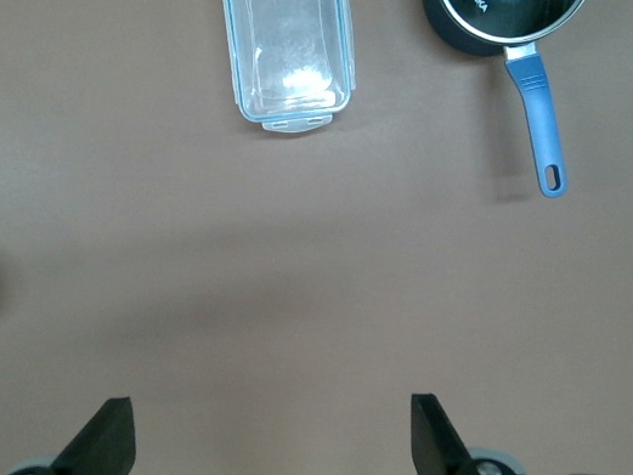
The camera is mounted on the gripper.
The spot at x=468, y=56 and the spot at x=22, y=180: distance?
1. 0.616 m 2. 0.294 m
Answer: 1
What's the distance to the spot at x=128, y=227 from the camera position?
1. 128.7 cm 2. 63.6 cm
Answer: 2
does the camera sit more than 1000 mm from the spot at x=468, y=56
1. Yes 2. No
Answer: 2
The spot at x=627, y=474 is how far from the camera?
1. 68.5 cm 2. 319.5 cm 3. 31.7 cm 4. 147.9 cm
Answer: 1
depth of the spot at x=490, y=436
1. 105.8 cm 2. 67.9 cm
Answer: 2
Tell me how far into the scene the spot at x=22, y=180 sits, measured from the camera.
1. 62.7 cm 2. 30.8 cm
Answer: 1
